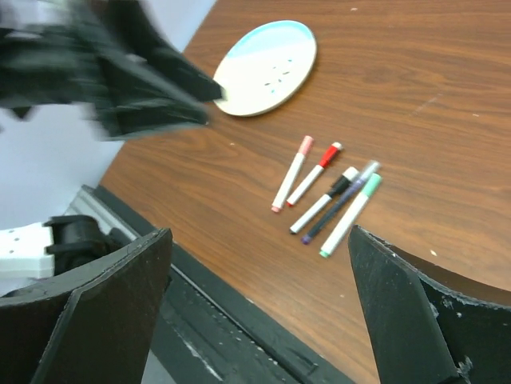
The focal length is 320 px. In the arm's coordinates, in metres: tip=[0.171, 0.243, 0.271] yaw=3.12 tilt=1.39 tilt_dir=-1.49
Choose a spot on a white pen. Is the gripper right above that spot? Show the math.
White pen: at (288, 182)
Spot straight below the gripper: (372, 308)
Offset right in the image ≈ -0.088 m
Offset up in the image ≈ 0.179 m
Image right, in the arm's axes = (cos(yaw), sin(yaw)) = (cos(3.12), sin(3.12)) = (-1.000, 0.022)
Image up, in the arm's axes = (-sin(yaw), cos(yaw)) = (-0.022, -1.000)
Move = offset right × image right + offset up × image up = -0.088 × (-1.000, 0.022) + 0.179 × (-0.022, -1.000) = (0.084, -0.181) m
Target = tip + move = (0.171, 0.243) + (0.084, -0.181) = (0.255, 0.062) m
Distance to move = √(0.084² + (-0.181)²) = 0.200 m
Lined up (within 0.02 m)? 0.200 ≥ 0.02, so no
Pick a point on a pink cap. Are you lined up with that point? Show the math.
Pink cap: at (307, 142)
Spot straight below the gripper: (372, 308)
Offset right in the image ≈ -0.053 m
Offset up in the image ≈ 0.237 m
Image right, in the arm's axes = (cos(yaw), sin(yaw)) = (cos(3.12), sin(3.12)) = (-1.000, 0.022)
Image up, in the arm's axes = (-sin(yaw), cos(yaw)) = (-0.022, -1.000)
Move = offset right × image right + offset up × image up = -0.053 × (-1.000, 0.022) + 0.237 × (-0.022, -1.000) = (0.048, -0.238) m
Target = tip + move = (0.171, 0.243) + (0.048, -0.238) = (0.219, 0.005) m
Distance to move = √(0.048² + (-0.238)²) = 0.243 m
Lined up (within 0.02 m)? 0.243 ≥ 0.02, so no
